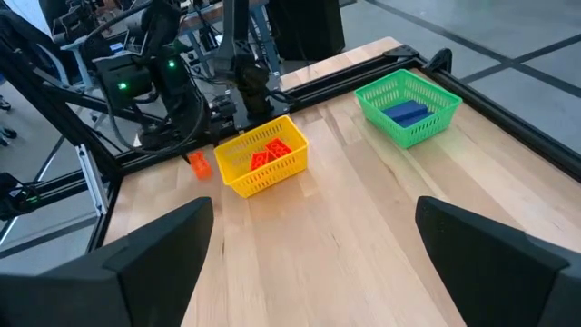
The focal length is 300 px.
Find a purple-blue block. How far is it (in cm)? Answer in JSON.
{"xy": [408, 109], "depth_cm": 52.5}
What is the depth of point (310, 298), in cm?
35.9
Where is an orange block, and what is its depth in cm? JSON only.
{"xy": [198, 163], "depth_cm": 59.1}
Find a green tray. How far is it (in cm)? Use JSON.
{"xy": [402, 86], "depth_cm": 57.8}
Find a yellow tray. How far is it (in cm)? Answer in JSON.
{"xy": [249, 182], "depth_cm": 48.3}
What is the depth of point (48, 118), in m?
0.551
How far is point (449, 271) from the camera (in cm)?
8.8
